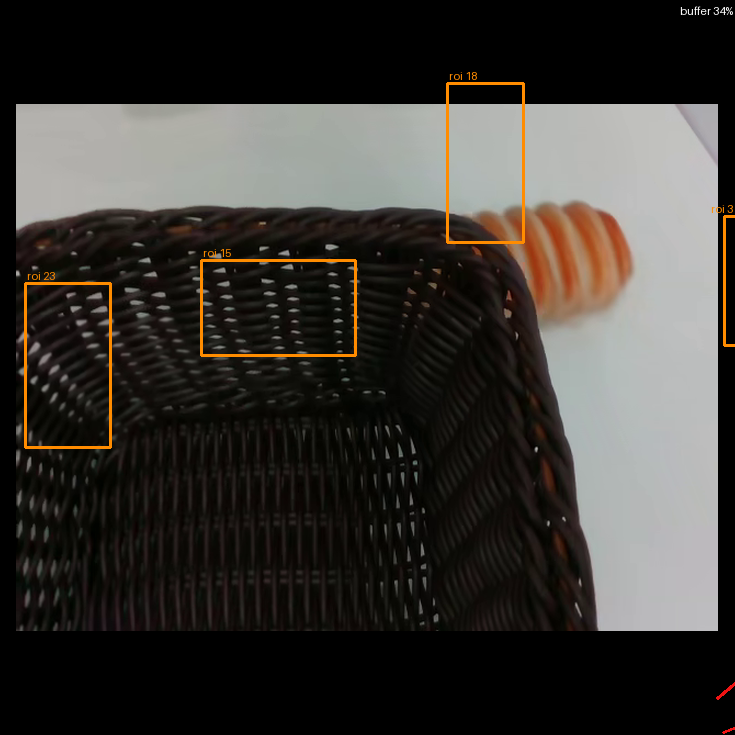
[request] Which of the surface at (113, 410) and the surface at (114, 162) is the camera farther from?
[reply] The farther one is the surface at (114, 162).
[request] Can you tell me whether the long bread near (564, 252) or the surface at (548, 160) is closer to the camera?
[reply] The closer one is the long bread near (564, 252).
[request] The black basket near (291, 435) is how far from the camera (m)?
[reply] It's about 0.31 meters away.
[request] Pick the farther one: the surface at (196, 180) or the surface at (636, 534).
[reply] The surface at (196, 180).
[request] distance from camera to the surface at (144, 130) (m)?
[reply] The depth is 0.38 meters.
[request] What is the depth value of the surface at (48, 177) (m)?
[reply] I'd say 0.36 meters.
